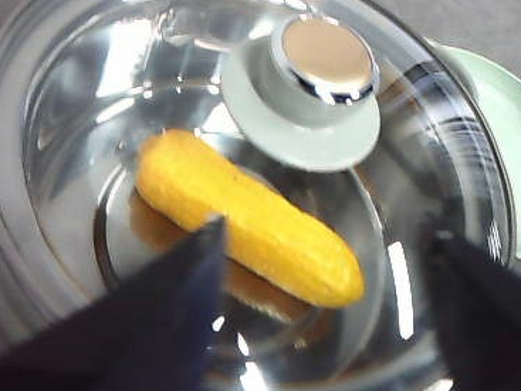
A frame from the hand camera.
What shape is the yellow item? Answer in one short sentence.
It is long and roughly cylindrical with rounded ends.

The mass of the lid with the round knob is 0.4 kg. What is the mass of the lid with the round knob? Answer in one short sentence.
The lid has a mass of 0.4 kg.

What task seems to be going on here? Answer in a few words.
Handling a pot lid or the food

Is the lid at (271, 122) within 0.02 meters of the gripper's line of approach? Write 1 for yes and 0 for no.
0

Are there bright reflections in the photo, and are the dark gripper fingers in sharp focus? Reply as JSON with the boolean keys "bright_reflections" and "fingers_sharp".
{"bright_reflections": true, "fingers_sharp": false}

